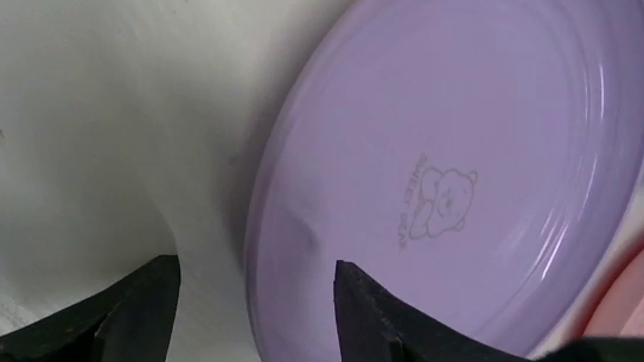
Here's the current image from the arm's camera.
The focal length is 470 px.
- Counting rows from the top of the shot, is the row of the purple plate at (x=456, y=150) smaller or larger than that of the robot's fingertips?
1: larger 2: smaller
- 2: smaller
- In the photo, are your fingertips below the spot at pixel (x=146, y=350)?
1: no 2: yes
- 1: no
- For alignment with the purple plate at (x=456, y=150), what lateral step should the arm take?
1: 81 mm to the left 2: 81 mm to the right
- 2: 81 mm to the right
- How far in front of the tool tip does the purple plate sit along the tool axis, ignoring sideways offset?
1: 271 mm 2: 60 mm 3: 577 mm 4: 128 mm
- 2: 60 mm
